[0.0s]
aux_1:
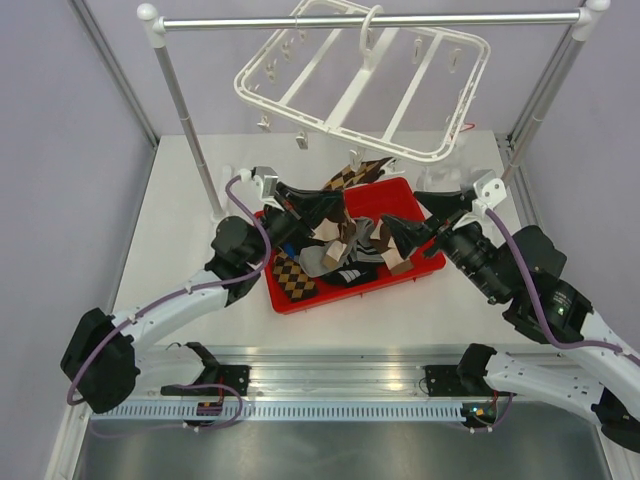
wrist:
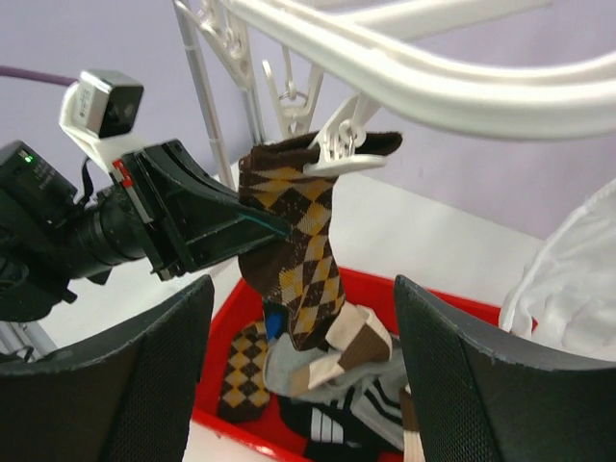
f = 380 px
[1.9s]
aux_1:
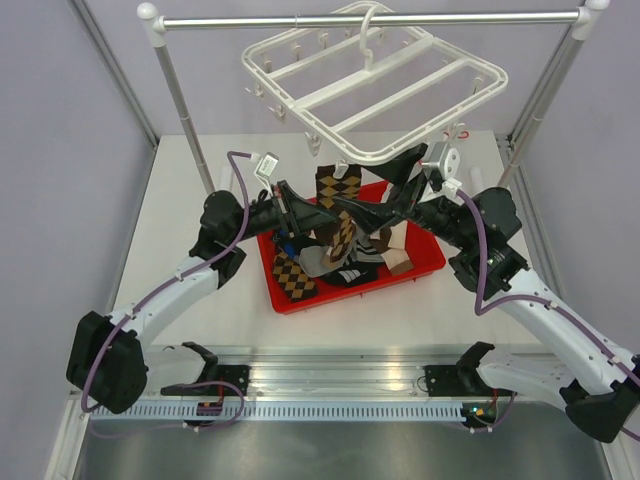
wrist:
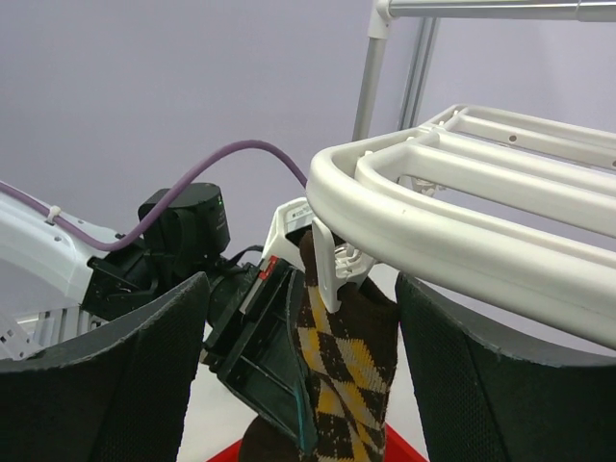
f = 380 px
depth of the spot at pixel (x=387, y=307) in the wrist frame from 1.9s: 16.0 centimetres
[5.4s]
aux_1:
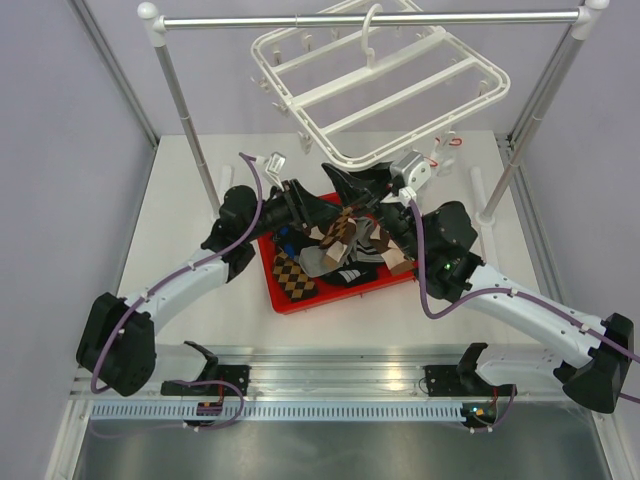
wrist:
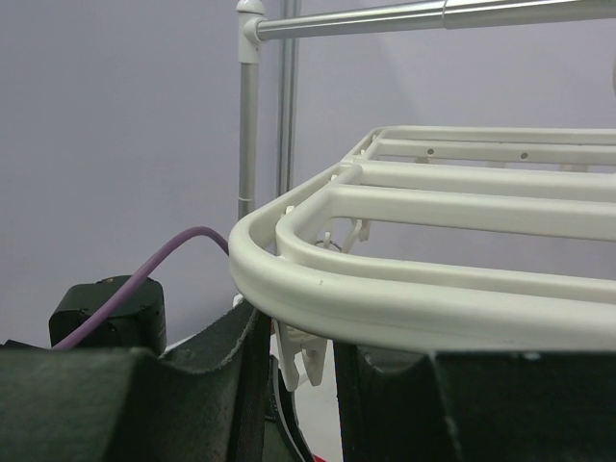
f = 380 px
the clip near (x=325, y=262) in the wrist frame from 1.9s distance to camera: 15.4 centimetres
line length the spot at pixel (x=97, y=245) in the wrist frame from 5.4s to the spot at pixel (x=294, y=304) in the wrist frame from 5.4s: 69.8 centimetres
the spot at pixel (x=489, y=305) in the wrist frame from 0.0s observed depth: 53.2 centimetres
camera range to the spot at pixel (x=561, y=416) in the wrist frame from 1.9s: 5.5 centimetres
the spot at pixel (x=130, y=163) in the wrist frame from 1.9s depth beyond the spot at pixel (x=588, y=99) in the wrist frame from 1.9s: 12.0 centimetres
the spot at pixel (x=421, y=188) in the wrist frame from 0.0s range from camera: 82.9 centimetres
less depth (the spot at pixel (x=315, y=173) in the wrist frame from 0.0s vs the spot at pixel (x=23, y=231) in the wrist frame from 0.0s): The spot at pixel (x=315, y=173) in the wrist frame from 0.0s
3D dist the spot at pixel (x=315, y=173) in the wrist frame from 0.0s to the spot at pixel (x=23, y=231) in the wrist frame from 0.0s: 23.5 centimetres
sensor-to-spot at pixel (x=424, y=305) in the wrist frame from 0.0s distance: 11.0 centimetres
